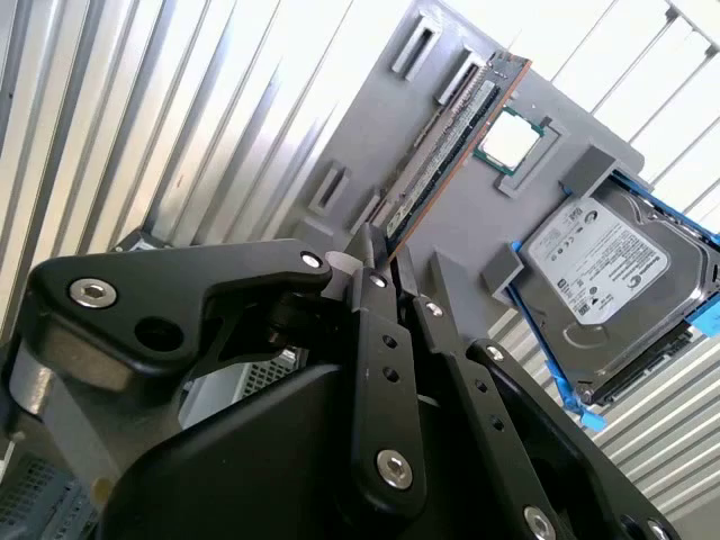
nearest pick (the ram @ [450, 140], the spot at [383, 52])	The ram @ [450, 140]
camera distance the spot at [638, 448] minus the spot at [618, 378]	24.6 centimetres
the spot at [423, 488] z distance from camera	6.3 centimetres
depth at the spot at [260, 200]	34.9 centimetres
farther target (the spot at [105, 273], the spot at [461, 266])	The spot at [461, 266]
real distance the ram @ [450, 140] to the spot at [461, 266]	23.9 centimetres
